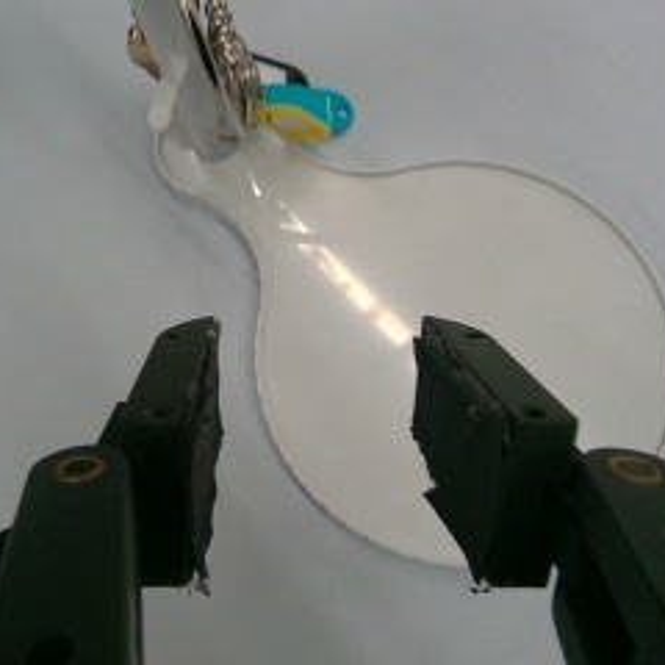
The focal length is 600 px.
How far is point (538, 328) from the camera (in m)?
0.255
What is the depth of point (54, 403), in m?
0.278
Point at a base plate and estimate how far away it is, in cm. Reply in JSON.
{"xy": [513, 278], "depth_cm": 26.1}
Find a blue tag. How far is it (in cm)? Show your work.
Pixel: (311, 106)
Edges: (302, 143), (309, 88)
Apparent size = sqrt((309 - 302)**2 + (143 - 88)**2) = 55 px
Actual size ~ 2.5 cm
Distance = focal length * actual size / apparent size = 600 * 2.5 / 55 = 27.3 cm
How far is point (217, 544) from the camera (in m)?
0.256
